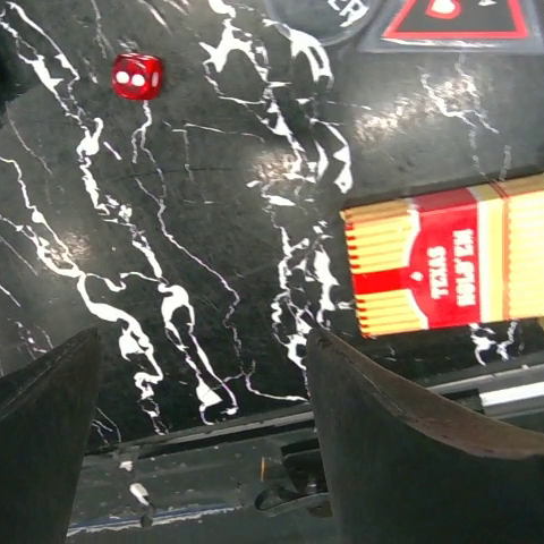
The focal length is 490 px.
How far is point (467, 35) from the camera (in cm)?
19.3
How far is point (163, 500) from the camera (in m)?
0.39
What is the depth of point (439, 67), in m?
0.21
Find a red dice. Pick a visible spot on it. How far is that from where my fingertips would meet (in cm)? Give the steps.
Where the fingertips would meet: at (182, 335), depth: about 14.9 cm
Red dice: at (138, 68), depth: about 21.4 cm
Forward = object depth - fingertip depth = 21.4 - 14.9 = 6.5 cm
Right of the fingertips: about -2.2 cm
Down from the fingertips: about -10.9 cm
Distance = sqrt(forward^2 + right^2 + down^2) = sqrt(6.5^2 + (-2.2)^2 + (-10.9)^2) = 12.9 cm
